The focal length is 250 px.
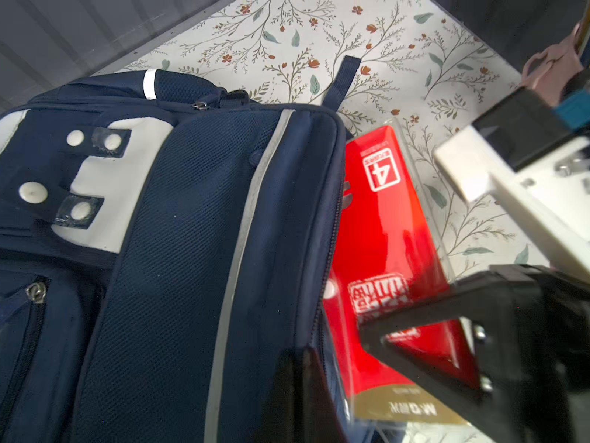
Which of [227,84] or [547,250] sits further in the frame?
[227,84]

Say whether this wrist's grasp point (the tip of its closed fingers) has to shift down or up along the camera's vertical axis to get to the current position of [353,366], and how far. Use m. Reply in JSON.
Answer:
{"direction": "down", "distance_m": 0.036}

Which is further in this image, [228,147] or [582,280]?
[228,147]

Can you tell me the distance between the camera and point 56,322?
0.158 metres

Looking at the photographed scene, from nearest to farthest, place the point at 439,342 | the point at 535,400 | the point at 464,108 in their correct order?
1. the point at 535,400
2. the point at 439,342
3. the point at 464,108

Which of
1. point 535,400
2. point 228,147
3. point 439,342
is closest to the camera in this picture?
point 535,400

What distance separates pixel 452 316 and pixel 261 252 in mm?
101

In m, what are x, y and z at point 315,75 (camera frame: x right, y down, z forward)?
(0.029, -0.194, 0.353)

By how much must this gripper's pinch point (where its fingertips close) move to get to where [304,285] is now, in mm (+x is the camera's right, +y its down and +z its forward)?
(4, -26, 10)

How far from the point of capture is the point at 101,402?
0.129m

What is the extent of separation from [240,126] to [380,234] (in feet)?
0.392

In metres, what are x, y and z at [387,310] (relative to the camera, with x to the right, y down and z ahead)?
(0.057, 0.051, 0.153)

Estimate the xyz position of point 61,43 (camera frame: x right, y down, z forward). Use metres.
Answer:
(-0.319, -0.228, 0.342)

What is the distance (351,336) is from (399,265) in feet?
0.173

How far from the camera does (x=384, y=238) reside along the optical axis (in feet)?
0.512

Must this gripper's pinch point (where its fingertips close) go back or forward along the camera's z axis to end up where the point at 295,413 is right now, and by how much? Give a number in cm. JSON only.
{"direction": "back", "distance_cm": 2.7}

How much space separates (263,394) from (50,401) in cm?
13.3

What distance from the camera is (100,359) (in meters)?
0.135

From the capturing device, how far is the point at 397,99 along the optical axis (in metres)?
0.339

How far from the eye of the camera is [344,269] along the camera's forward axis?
0.165 m

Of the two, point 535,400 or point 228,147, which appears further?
point 228,147

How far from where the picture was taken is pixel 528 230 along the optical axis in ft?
0.390

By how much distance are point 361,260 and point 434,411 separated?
90 millimetres

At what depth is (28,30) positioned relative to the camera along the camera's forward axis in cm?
31.4

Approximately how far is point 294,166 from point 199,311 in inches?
3.62

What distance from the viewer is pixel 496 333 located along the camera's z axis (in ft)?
0.369

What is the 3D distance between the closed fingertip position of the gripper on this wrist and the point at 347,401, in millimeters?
93
